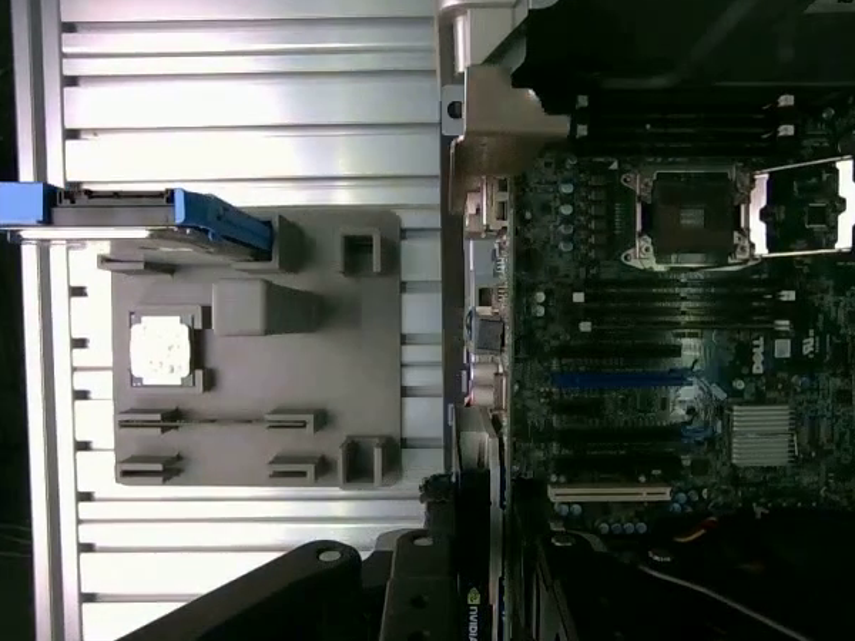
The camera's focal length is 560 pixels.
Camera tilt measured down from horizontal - 86°
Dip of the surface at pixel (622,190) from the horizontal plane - 1°
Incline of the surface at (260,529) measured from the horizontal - 0°
